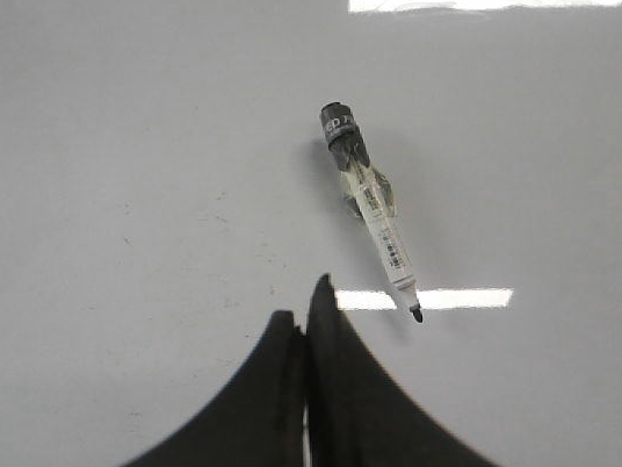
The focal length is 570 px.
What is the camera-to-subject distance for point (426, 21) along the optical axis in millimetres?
378

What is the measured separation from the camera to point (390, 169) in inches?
14.14

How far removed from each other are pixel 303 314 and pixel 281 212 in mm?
64

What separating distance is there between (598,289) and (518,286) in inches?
1.92

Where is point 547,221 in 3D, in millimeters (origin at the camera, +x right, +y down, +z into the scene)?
(147, -8, 357)

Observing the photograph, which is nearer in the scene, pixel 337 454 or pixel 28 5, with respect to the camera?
pixel 337 454

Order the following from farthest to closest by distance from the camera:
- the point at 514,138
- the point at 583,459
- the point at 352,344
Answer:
the point at 514,138, the point at 583,459, the point at 352,344

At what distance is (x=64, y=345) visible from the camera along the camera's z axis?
0.332 meters

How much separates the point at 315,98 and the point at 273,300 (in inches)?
5.19

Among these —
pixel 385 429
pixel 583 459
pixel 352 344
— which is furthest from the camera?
pixel 583 459

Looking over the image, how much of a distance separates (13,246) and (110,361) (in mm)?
91

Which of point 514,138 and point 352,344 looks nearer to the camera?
point 352,344

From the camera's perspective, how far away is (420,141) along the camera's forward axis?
0.363 metres

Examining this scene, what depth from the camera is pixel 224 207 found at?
350mm

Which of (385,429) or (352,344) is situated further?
(352,344)

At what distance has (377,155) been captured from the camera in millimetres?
360

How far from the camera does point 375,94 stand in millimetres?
367

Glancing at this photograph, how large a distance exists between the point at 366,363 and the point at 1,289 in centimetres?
30.6

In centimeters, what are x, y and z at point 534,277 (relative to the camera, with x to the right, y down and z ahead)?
(13.7, 2.7, 35.0)

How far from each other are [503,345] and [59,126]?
30.2 cm

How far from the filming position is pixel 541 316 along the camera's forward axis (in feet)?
1.137

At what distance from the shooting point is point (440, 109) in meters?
0.367

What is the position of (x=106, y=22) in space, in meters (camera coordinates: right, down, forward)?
(-0.133, -0.137, 0.369)
